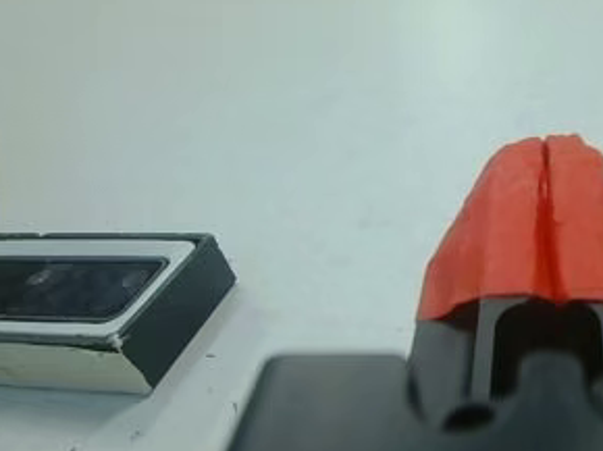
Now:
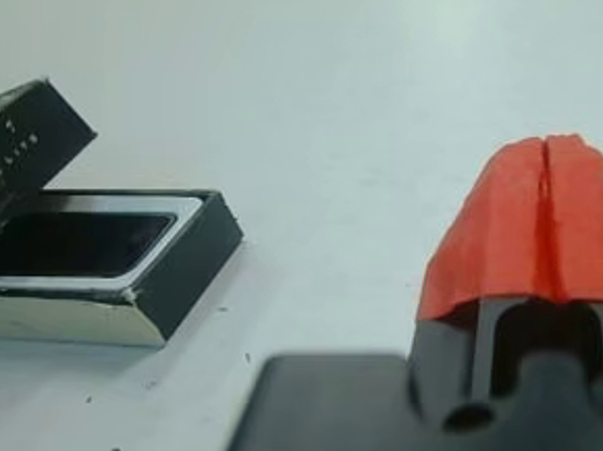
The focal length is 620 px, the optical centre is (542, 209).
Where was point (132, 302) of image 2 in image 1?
[118, 349]
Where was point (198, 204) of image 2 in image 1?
[191, 248]
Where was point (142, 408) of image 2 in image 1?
out of view
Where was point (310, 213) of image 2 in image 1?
[305, 254]
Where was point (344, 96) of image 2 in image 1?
[342, 134]
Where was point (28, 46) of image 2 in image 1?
[32, 84]
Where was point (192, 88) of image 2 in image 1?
[192, 126]
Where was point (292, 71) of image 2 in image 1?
[291, 109]
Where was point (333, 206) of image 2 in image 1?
[328, 247]
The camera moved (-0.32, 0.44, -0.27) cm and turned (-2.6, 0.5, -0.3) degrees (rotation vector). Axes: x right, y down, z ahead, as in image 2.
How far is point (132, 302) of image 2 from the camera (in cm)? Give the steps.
In image 1: (118, 349)
Lens distortion: small
Without the rotation = (118, 349) rotated by (2.6, -0.5, 0.3) degrees = (113, 318)
Shift in x = 113 - 132 = -19 px
Pixels from centre = 113 - 542 = -429 px
Depth = (focal length × move right - pixels from centre × move ahead) / shift = (620 × (-0.32) - (-429) × (-0.27)) / (-19) = (-198.4 - 115.83) / (-19) = -314.23 / (-19) = 16.5 cm
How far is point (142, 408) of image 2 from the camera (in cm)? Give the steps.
In image 1: out of view, so can't triangulate
Estimated depth ≈ 16.5 cm
